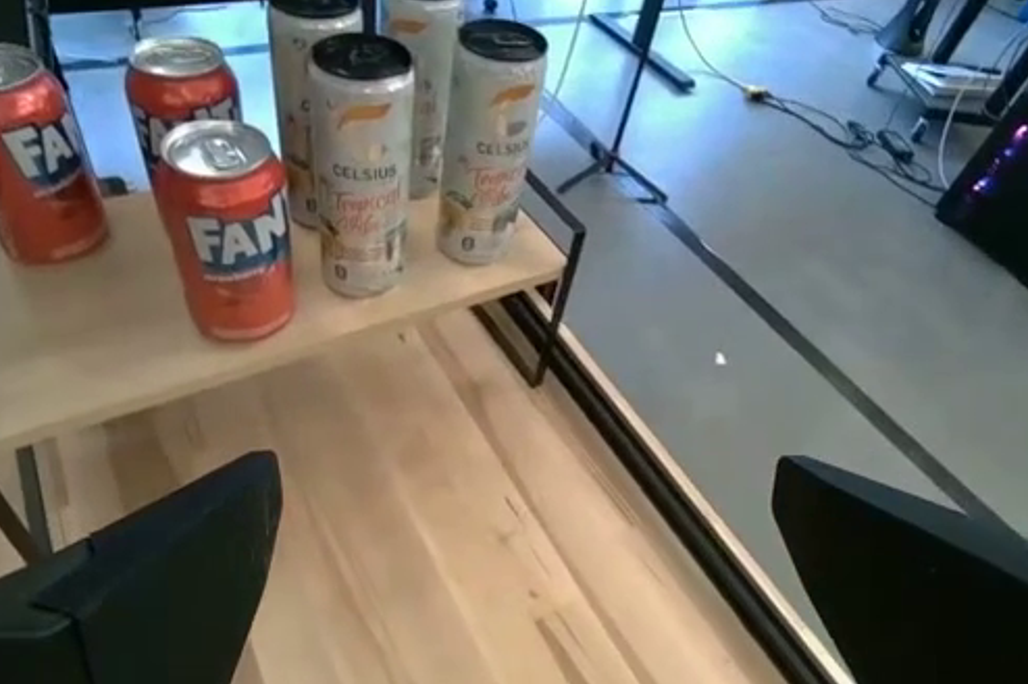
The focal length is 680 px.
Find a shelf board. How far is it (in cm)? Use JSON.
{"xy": [73, 344], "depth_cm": 40.1}
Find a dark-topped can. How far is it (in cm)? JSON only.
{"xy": [358, 61], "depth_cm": 35.4}
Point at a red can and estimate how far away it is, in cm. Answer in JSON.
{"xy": [221, 169], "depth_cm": 33.3}
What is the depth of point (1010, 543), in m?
0.075
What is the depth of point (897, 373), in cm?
197.3
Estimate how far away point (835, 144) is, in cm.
287.8
